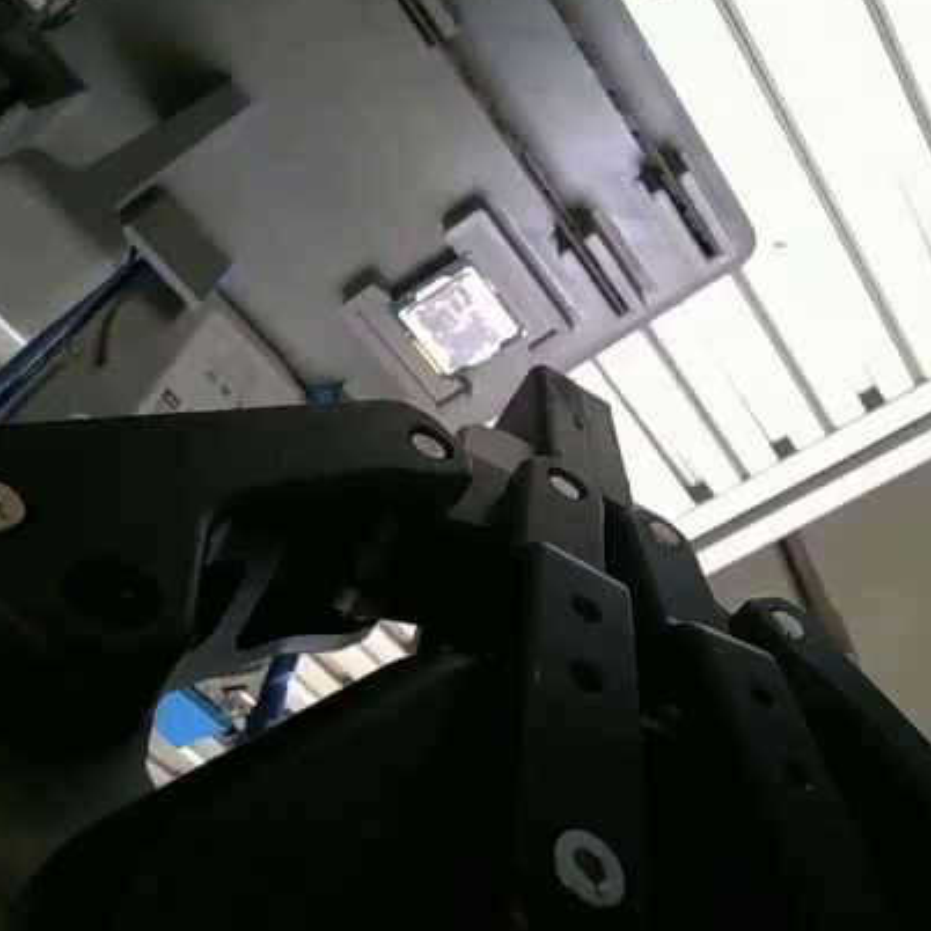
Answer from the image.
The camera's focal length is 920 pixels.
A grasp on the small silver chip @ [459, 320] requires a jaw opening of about 3.4cm.
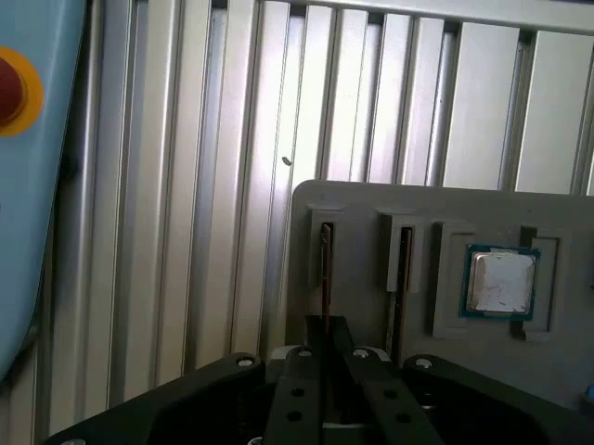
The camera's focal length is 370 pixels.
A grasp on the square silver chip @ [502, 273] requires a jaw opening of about 3.2cm.
